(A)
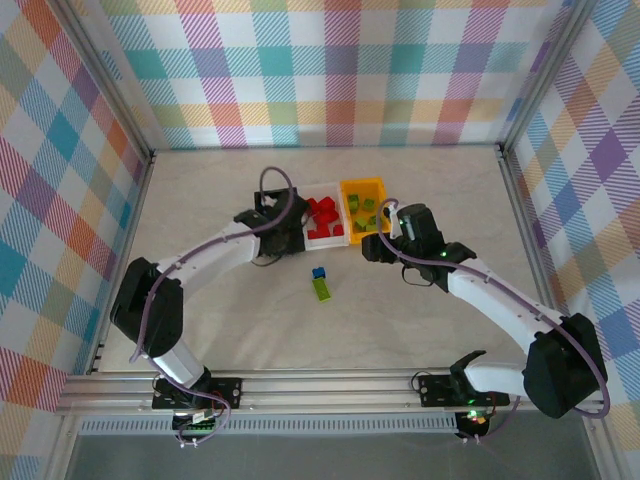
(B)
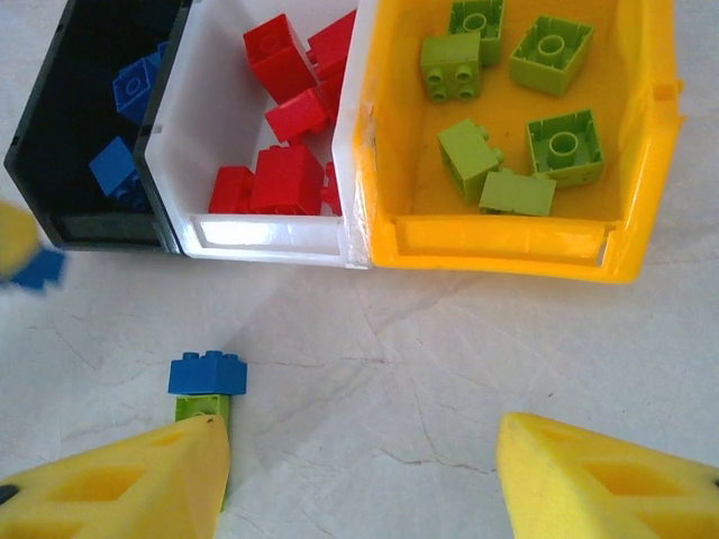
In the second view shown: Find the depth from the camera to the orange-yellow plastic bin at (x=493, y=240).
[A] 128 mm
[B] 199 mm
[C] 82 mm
B

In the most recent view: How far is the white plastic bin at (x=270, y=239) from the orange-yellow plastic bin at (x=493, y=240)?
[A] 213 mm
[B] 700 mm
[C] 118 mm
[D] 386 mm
C

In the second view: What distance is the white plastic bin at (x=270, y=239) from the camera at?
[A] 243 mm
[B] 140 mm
A

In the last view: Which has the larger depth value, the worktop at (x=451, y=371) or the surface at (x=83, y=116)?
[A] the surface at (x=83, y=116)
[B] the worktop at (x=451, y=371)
A

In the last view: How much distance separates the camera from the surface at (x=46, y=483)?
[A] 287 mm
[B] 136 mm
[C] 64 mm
C

